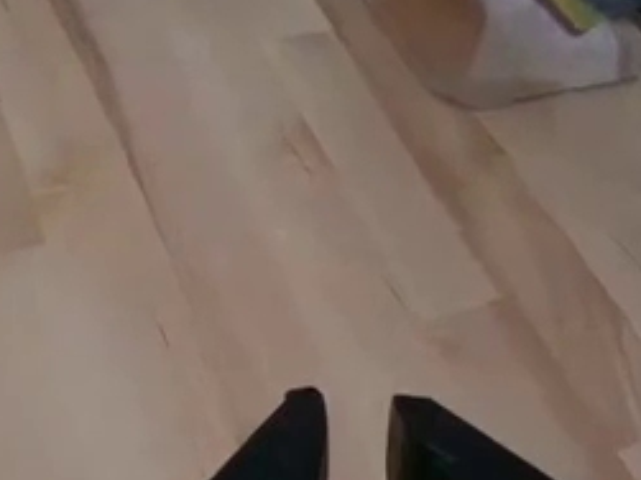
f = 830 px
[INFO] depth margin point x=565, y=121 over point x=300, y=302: 0.109 m
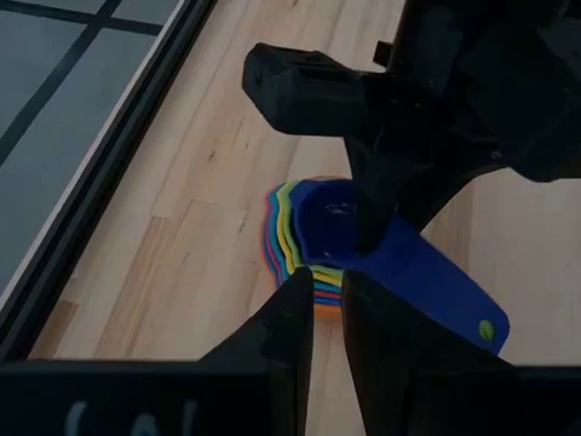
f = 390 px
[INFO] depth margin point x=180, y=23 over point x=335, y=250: 0.167 m
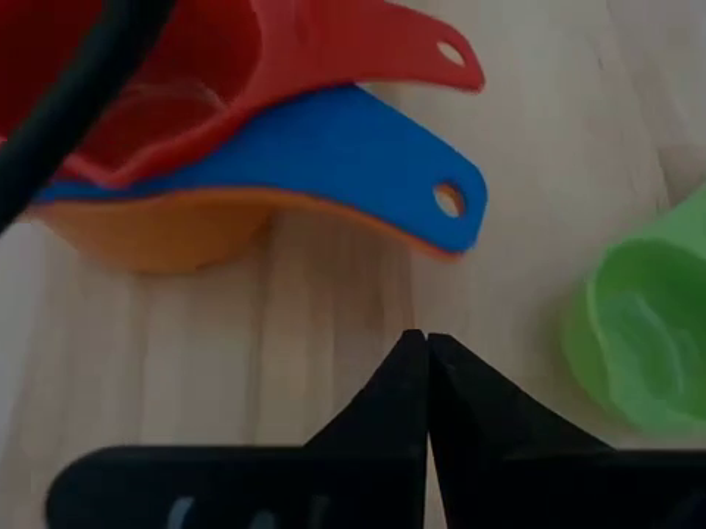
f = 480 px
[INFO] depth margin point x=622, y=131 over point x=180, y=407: 0.053 m
